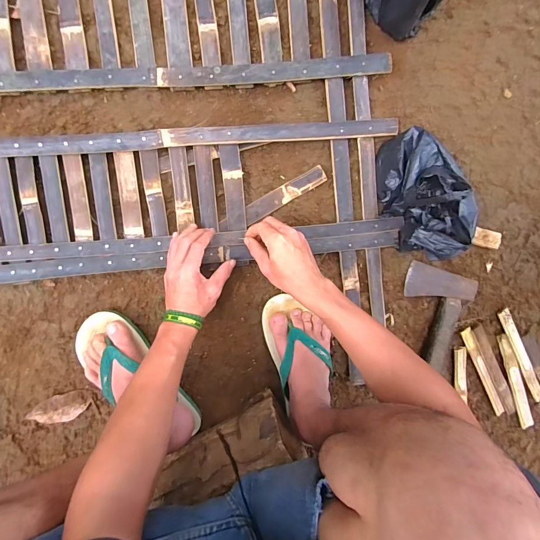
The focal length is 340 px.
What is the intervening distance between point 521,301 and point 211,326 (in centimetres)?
58.7

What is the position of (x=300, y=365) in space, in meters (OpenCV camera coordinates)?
(0.051, 0.159, 0.563)

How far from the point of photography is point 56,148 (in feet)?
1.688

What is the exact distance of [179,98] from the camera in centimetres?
54.5

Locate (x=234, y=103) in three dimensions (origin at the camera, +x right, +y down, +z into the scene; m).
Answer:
(-0.058, -0.273, 0.557)

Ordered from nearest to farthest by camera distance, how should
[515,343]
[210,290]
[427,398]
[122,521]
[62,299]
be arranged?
[122,521] → [427,398] → [210,290] → [62,299] → [515,343]

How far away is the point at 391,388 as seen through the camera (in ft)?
1.433

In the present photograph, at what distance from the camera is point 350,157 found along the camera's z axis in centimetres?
58.2

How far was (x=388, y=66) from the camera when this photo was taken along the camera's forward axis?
548 mm

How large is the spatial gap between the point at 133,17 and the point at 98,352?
0.519 meters

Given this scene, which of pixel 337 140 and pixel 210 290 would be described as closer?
pixel 210 290

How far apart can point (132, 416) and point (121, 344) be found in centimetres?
17.4

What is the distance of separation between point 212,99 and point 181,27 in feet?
0.360

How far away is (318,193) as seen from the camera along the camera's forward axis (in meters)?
0.591

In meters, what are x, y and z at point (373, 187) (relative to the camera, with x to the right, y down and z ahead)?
(0.179, -0.143, 0.588)

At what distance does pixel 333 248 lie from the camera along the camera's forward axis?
581 mm

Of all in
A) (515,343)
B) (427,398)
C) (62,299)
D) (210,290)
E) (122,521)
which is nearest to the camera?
(122,521)

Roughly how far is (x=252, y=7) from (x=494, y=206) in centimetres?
53.6

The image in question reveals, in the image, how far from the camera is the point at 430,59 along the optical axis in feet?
1.907

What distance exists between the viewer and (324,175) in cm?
57.5

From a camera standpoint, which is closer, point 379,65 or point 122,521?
point 122,521

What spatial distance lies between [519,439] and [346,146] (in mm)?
677
